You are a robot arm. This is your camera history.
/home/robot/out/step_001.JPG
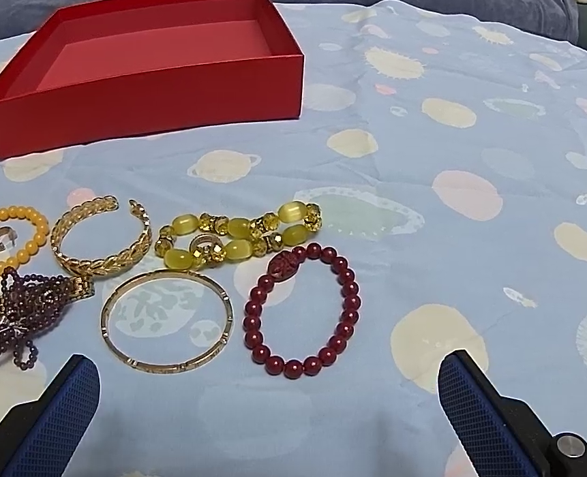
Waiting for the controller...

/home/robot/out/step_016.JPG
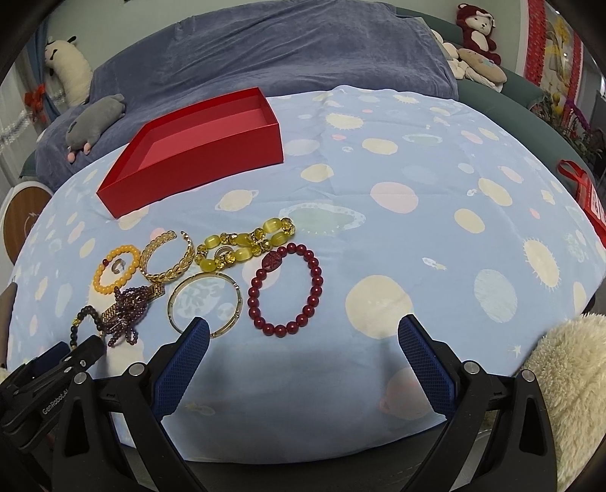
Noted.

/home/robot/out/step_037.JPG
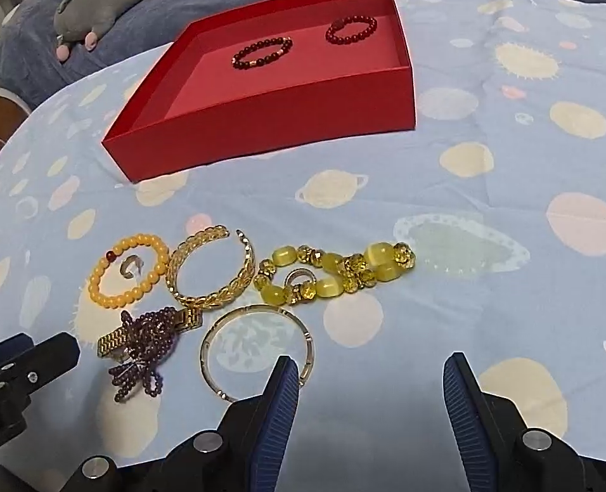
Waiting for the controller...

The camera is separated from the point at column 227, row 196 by 0.268 m.
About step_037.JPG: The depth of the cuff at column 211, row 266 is 0.234 m.
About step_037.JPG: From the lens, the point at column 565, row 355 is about 0.143 m away.
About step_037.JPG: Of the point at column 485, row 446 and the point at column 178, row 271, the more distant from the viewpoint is the point at column 178, row 271.
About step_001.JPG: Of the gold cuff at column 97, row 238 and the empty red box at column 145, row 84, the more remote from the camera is the empty red box.
